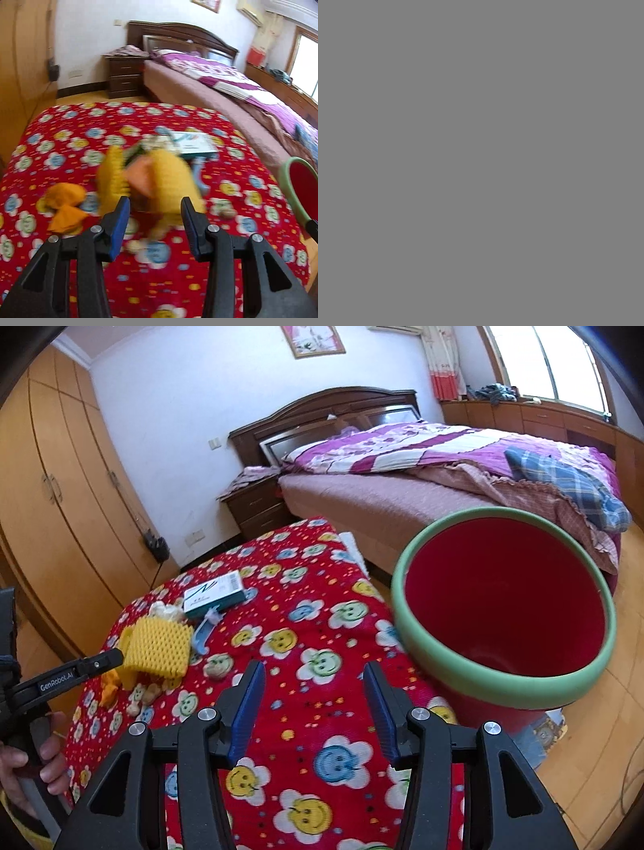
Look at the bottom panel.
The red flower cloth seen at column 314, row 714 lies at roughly 17.0 centimetres from the camera.
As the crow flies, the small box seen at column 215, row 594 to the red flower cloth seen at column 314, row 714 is 22.0 centimetres.
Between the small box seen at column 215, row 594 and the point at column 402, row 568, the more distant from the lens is the small box seen at column 215, row 594.
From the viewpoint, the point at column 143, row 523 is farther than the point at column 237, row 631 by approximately 119.3 centimetres.
